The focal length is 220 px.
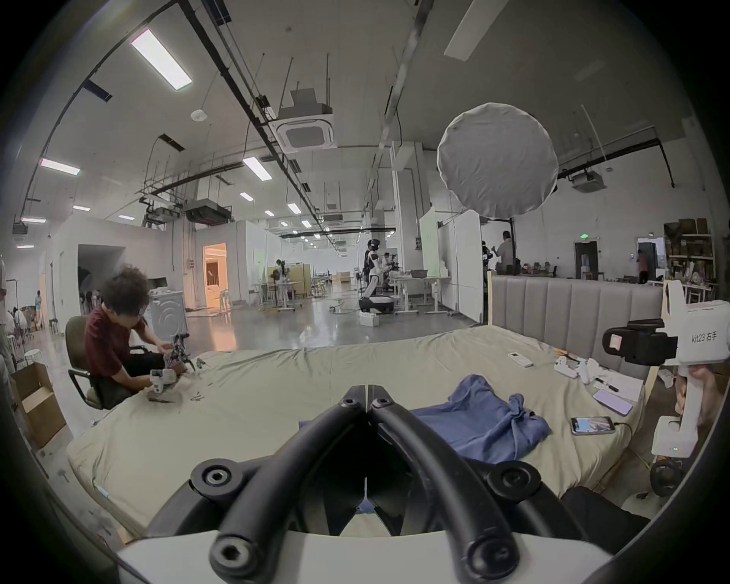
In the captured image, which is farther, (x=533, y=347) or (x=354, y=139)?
(x=354, y=139)

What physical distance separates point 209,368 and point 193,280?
291.97 inches

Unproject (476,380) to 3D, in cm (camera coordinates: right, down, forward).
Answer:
(38.0, 29.7, 64.0)

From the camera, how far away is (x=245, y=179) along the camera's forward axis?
6.315 m

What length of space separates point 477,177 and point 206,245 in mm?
8145

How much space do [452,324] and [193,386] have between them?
334.5cm

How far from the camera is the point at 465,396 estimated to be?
0.576 meters

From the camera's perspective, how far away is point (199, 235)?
241.23 inches

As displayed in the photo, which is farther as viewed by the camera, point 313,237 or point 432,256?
point 313,237

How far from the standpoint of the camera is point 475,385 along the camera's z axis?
0.608 metres

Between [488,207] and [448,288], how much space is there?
3020 millimetres

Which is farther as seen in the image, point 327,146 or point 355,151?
point 355,151

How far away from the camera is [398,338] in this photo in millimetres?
2791

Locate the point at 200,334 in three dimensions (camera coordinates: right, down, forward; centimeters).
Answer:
(-321.1, 80.2, 340.1)

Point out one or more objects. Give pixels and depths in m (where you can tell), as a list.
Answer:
- shirt (483,422): 0.470 m
- seated person (115,339)

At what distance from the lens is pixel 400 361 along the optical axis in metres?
0.968

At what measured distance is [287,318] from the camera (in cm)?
467.7

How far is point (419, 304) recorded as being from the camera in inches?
204.06
